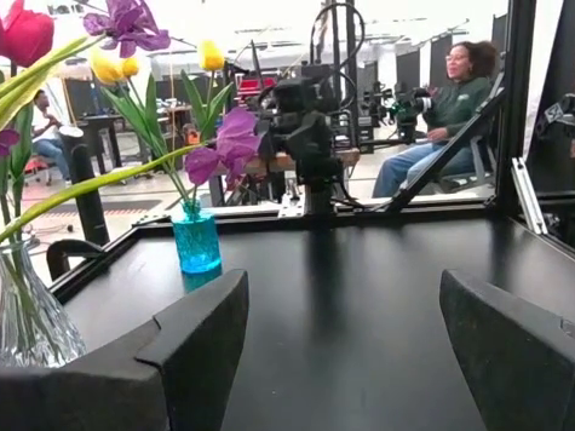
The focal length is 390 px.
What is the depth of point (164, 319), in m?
0.074
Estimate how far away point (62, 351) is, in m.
0.358
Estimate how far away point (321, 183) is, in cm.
75.0
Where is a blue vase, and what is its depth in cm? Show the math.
Location: (196, 237)
Opposite edges: (190, 202), (202, 272)
Size in the image = sqrt((202 - 190)**2 + (272 - 202)**2) = 71 px
Physical size ~ 10.7 cm
Depth = focal length * physical size / size in the image = 390 * 10.7 / 71 = 58.8 cm
